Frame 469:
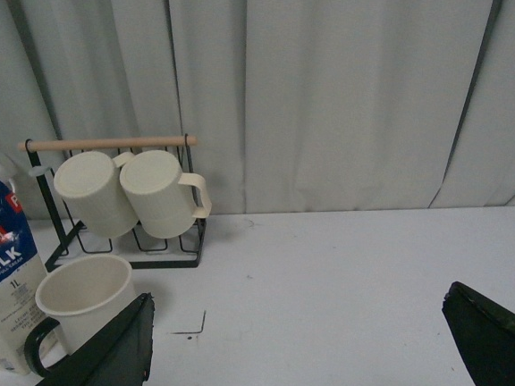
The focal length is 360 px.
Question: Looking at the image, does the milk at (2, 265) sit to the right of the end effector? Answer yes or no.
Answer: No.

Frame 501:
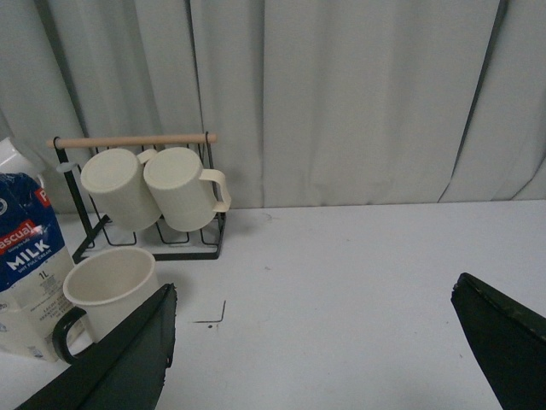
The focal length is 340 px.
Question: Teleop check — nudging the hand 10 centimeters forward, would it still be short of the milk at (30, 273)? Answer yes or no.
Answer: Yes.

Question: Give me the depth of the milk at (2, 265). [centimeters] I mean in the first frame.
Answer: Around 32.2 centimeters.

